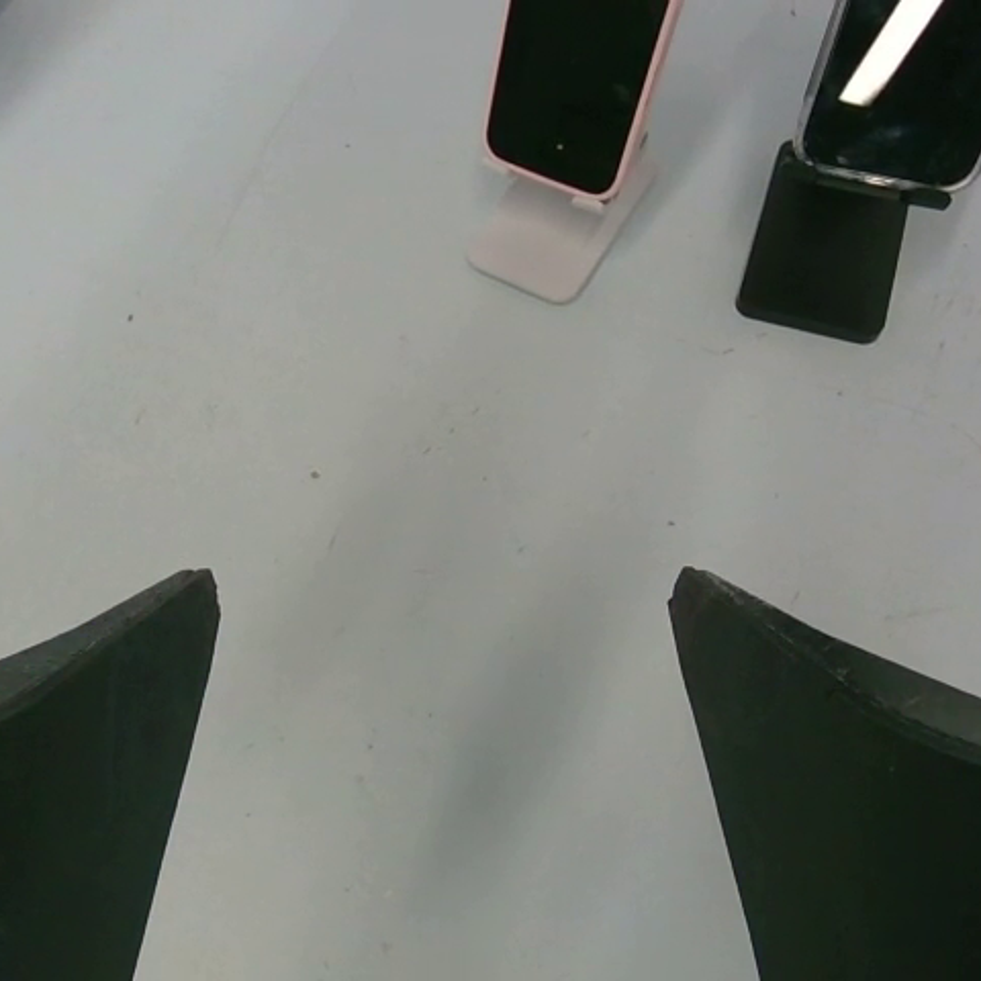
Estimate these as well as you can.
(1) If you cut the photo in half but wanted to keep the phone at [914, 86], which half would you throw away, right or left?
Solution: left
(2) If the gripper visits the phone and then comes home, is the homeward part of the trip rightward as seen from the wrist camera?
Solution: no
